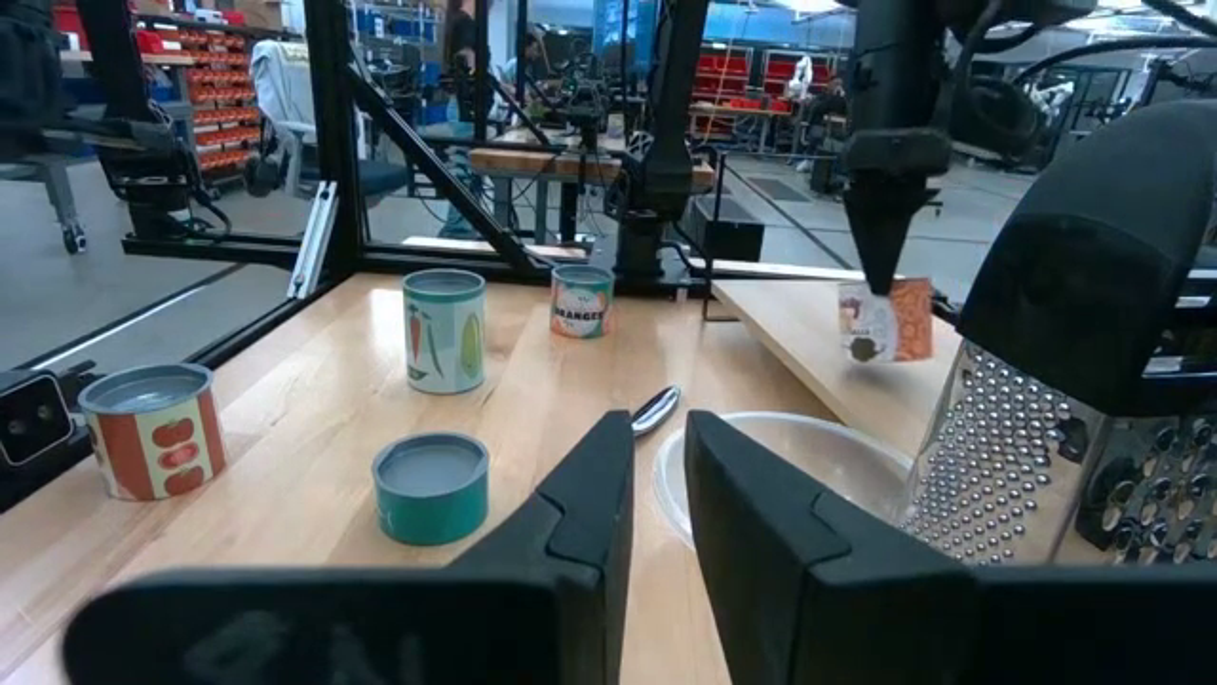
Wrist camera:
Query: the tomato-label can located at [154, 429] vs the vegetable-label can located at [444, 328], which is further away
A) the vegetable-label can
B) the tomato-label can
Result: A) the vegetable-label can
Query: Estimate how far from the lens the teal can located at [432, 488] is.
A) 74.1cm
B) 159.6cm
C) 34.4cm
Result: C) 34.4cm
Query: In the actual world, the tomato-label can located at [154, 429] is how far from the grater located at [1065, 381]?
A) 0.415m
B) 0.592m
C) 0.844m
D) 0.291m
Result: A) 0.415m
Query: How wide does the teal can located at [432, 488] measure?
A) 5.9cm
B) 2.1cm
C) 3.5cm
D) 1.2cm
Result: A) 5.9cm
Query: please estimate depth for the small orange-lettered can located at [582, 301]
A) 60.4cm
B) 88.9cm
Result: A) 60.4cm
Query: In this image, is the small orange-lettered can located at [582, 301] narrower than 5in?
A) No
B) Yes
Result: B) Yes
